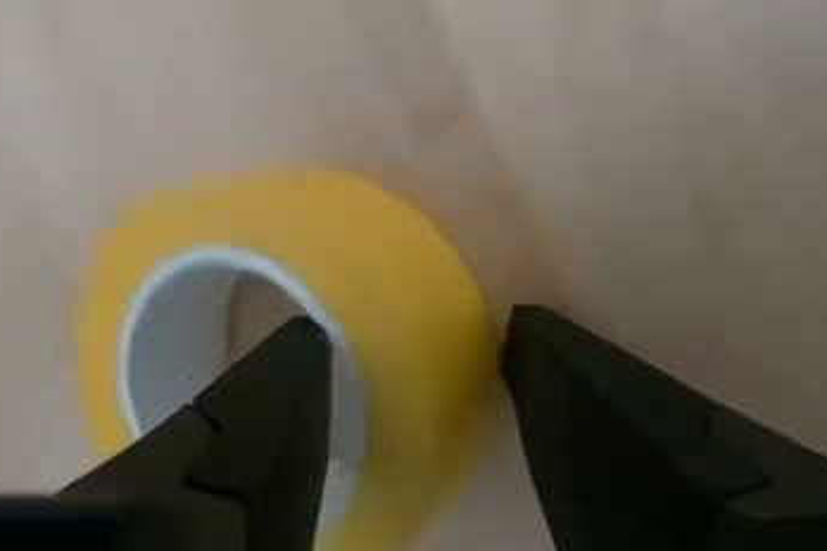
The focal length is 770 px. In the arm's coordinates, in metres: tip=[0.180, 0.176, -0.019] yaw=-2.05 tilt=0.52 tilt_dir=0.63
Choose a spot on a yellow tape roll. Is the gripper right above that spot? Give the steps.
Yellow tape roll: at (417, 338)
Spot straight below the gripper: (421, 332)
Gap right in the image ≈ 0.004 m
Gap up in the image ≈ 0.005 m
Image right, in the arm's axes = (cos(yaw), sin(yaw)) = (cos(-2.05), sin(-2.05)) = (-0.461, -0.887)
Image up, in the arm's axes = (-sin(yaw), cos(yaw)) = (0.887, -0.461)
Move = gap right × image right + gap up × image up = 0.004 × (-0.461, -0.887) + 0.005 × (0.887, -0.461) = (0.003, -0.006) m
New position = tip + move = (0.180, 0.176) + (0.003, -0.006) = (0.183, 0.170) m
Distance to move = √(0.003² + (-0.006)²) = 0.007 m
Lined up (within 0.02 m)? 0.007 < 0.02, so yes
